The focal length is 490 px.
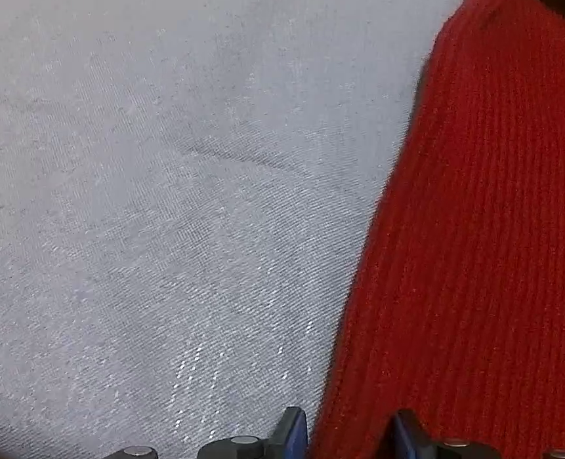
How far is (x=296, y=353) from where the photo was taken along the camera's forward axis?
0.538 ft

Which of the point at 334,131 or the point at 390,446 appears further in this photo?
the point at 334,131

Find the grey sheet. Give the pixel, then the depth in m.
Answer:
(104,159), 0.194 m

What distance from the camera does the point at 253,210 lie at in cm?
18.9

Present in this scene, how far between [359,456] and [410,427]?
2.4 cm

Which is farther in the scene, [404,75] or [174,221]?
[404,75]

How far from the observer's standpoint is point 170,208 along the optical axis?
0.186 m

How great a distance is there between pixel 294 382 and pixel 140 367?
0.173ft

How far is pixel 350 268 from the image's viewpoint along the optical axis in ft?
0.596

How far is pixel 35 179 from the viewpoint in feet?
0.612

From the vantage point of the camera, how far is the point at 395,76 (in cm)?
23.4

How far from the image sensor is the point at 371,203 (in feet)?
0.645

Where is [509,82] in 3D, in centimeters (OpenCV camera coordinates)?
(11.8, -8.3, 23.6)

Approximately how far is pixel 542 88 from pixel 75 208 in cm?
24.0

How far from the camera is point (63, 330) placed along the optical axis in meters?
0.159

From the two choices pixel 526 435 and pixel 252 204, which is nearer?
pixel 526 435

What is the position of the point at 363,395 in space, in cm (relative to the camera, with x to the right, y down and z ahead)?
(2.4, 5.0, 14.3)

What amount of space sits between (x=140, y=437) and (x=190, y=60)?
167mm
